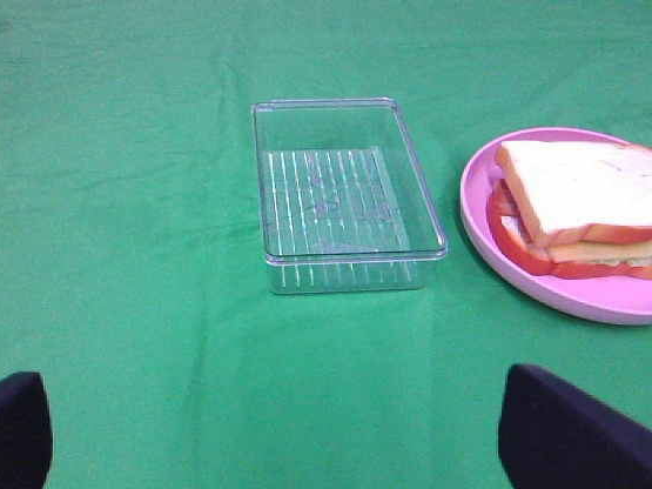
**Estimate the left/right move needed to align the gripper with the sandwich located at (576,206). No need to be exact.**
right by 23 centimeters

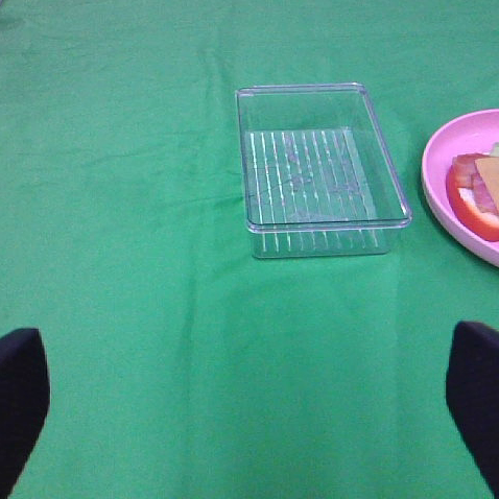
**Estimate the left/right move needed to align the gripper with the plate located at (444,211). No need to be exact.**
right by 18 centimeters

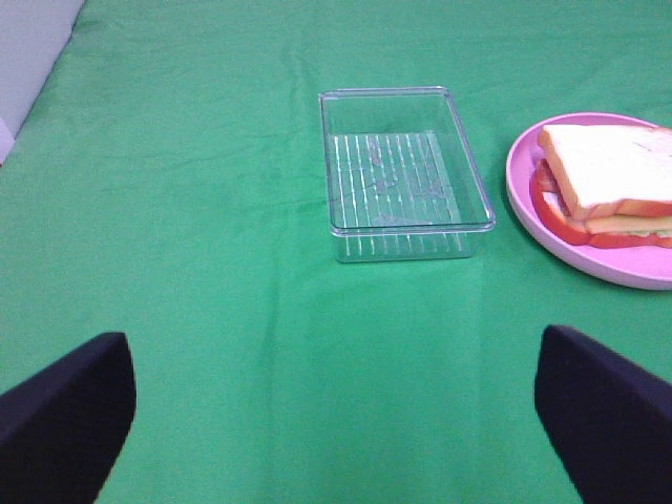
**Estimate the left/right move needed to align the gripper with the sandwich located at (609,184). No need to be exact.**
right by 24 centimeters

